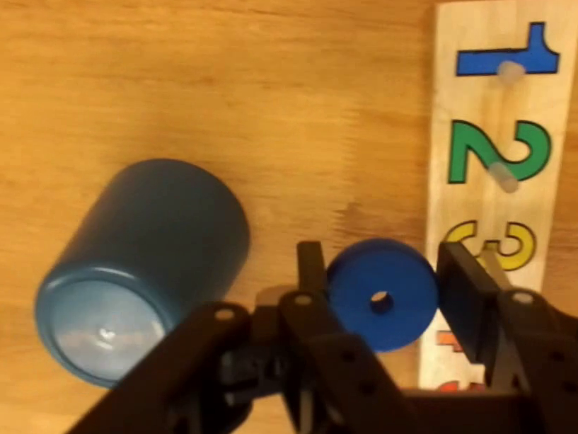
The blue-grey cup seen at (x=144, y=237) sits 19.2 centimetres from the camera.
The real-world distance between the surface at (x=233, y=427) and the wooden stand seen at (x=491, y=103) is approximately 17.2 centimetres.
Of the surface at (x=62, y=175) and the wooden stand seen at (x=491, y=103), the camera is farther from the surface at (x=62, y=175).
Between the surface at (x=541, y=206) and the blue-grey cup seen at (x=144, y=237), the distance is 17.4 centimetres.
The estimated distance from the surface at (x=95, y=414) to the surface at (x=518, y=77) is 20.2 centimetres.
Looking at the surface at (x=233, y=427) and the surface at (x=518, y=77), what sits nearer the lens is the surface at (x=233, y=427).
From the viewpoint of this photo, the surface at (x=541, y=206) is 23.5 centimetres away.
